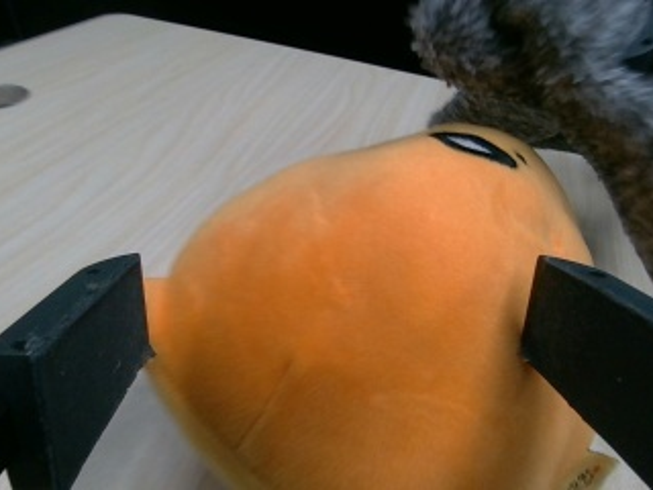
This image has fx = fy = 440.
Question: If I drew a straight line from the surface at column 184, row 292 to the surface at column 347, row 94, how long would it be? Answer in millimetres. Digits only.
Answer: 348

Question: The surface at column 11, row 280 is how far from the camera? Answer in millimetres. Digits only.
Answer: 206

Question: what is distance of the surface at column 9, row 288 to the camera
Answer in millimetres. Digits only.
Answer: 202

